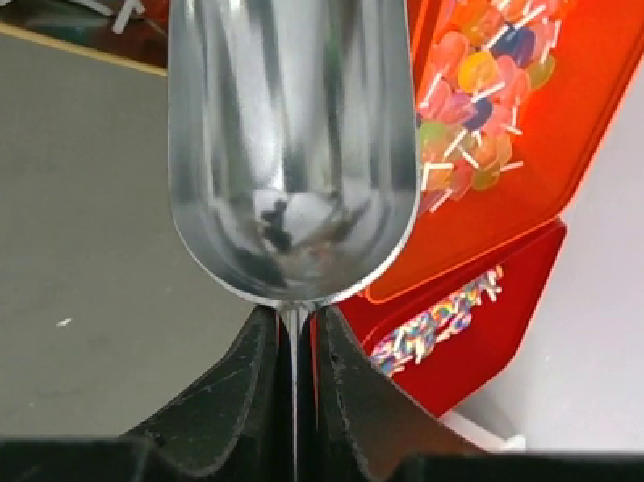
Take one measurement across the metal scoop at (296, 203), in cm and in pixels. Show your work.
Physical size ≈ 5.5 cm
Edge pixels: (172, 210), (417, 198)
Size in the image = √((417 - 172)² + (210 - 198)²) = 245 px
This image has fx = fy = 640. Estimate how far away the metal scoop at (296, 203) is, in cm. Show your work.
Distance from the camera = focal length · physical size / size in the image = 640 · 5.5 / 245 = 14.4 cm
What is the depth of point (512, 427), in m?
0.673
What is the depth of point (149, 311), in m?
0.317
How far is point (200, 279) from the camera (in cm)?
32.7
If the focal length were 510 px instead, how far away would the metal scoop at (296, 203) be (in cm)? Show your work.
Distance from the camera = focal length · physical size / size in the image = 510 · 5.5 / 245 = 11.4 cm
